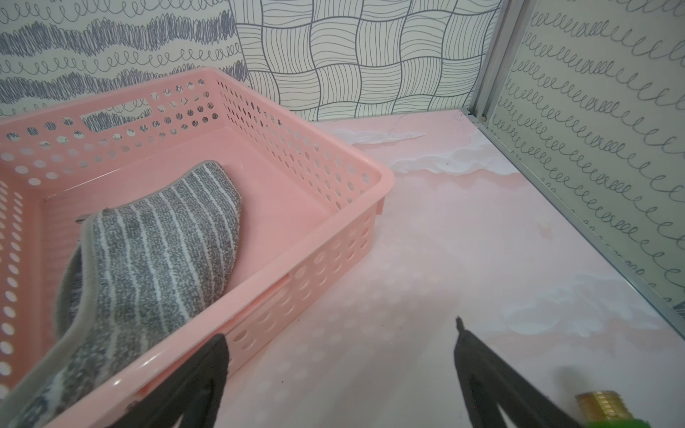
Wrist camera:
The depth of the point at (394, 239) is 233 millimetres.
From the lens, the point at (566, 295) is about 188 millimetres away.
The range from the camera to the point at (555, 114) is 310 millimetres.
From the viewpoint of this photo, the point at (572, 330) is 171 millimetres away.
Comparing the point at (599, 409) with the point at (217, 406), the object at greater depth is the point at (599, 409).
The point at (482, 275) lies at roughly 203 millimetres from the camera.
The distance of the point at (217, 406) from the point at (394, 239) is about 180 millimetres.
